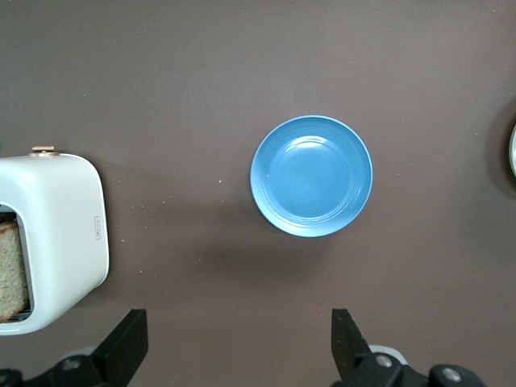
1. Which side should I shove the white toaster located at 56,234 from, right or left, so it slides out of the frame across the more distant side edge? Return JSON.
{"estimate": "left"}
2. If the gripper must move away from the white toaster located at 56,234, should it shift right or left in this view? Return JSON.
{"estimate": "right"}
